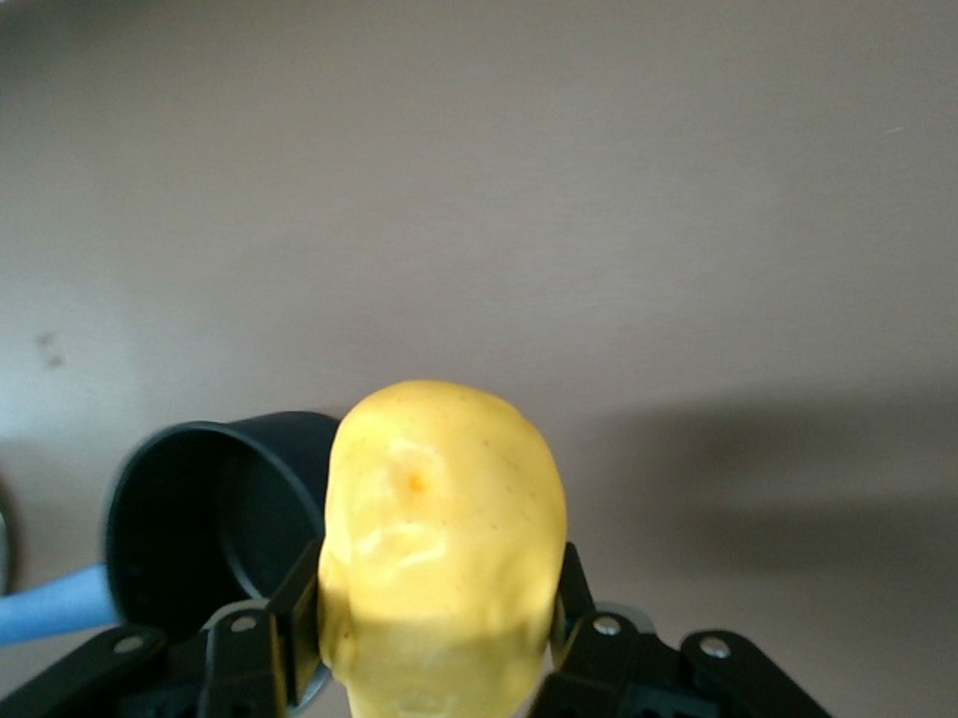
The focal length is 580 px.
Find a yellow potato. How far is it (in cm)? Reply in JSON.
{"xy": [440, 561], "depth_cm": 12.2}
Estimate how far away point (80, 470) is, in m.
0.490
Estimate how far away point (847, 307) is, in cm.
27.2
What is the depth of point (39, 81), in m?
0.478
